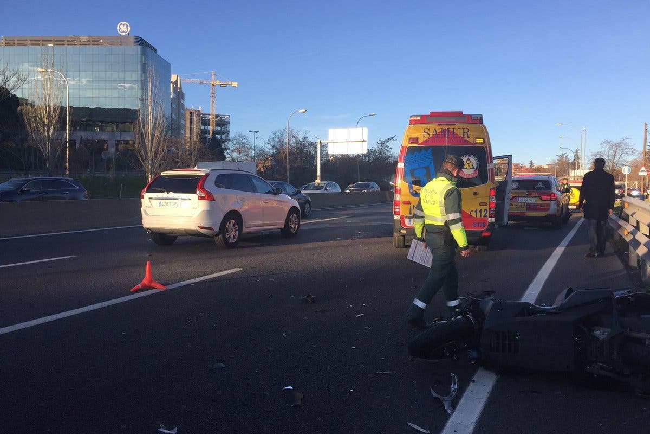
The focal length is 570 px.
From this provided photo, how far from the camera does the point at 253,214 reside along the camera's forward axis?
503 inches

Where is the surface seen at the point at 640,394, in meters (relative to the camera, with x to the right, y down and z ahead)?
(2.23, 1.25, 4.05)

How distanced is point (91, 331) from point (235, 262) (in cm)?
462

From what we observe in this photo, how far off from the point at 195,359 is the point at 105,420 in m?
1.24

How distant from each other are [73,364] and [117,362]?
1.14 ft

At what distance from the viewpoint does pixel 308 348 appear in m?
5.26

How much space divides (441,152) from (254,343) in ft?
22.5

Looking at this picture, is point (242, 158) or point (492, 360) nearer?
point (492, 360)

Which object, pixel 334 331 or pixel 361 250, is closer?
pixel 334 331

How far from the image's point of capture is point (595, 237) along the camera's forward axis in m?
11.1

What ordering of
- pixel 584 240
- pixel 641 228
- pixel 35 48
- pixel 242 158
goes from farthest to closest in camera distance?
pixel 35 48 > pixel 242 158 > pixel 584 240 > pixel 641 228

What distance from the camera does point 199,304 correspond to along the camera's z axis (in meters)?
6.98

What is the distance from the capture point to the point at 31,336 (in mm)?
5527

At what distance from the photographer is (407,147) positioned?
441 inches

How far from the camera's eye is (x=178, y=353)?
5.11 metres

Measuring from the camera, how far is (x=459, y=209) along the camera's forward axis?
5.87 m

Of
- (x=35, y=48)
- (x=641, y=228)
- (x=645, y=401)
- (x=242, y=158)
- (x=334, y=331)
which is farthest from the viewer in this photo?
(x=35, y=48)

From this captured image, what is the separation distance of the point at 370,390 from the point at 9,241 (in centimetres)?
1234

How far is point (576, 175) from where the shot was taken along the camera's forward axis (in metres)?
50.2

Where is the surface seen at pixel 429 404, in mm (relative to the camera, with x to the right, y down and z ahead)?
(731, 1316, 4020)

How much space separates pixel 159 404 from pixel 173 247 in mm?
8805

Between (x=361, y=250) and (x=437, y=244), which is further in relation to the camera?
(x=361, y=250)

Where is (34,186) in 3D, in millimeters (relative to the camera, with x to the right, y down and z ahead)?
(-10210, -1077, 20172)
